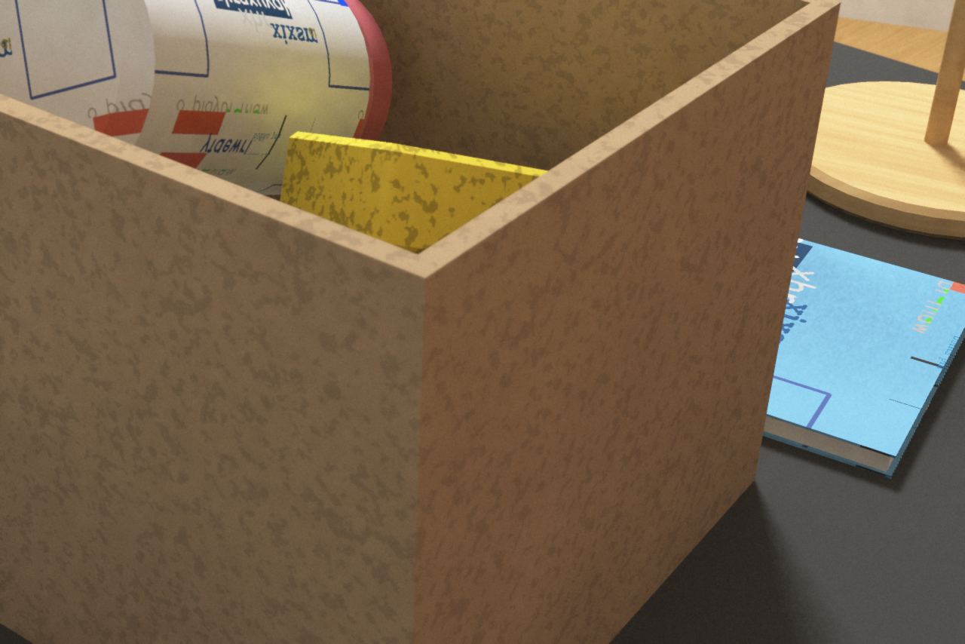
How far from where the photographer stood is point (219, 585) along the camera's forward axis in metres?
0.370

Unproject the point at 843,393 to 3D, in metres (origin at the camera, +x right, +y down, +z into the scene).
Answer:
(0.131, 0.026, 0.551)

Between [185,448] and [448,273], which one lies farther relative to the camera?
[185,448]

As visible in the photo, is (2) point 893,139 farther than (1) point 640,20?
Yes

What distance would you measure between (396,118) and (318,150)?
0.122 metres

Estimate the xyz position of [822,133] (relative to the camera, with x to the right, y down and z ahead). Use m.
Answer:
(0.164, -0.091, 0.735)

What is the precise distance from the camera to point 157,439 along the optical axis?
35.9 cm

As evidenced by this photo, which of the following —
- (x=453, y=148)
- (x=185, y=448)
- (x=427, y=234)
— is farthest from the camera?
(x=453, y=148)

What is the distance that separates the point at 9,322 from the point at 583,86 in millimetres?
200

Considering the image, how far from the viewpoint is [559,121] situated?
19.51 inches

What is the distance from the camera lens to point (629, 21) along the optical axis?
18.30 inches

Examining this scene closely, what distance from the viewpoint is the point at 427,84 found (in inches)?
20.50

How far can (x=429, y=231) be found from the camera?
398 millimetres

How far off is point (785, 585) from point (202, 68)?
9.30 inches

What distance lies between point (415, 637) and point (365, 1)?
0.259 meters

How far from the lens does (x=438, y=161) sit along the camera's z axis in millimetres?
396

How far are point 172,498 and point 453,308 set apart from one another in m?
0.105

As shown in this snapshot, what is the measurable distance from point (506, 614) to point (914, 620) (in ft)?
0.509

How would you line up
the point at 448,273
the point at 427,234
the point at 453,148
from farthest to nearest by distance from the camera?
the point at 453,148
the point at 427,234
the point at 448,273

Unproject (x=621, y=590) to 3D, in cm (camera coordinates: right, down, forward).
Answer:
(4.0, 7.8, 44.2)

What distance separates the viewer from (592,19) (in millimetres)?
472

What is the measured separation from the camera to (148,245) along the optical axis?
0.330 meters
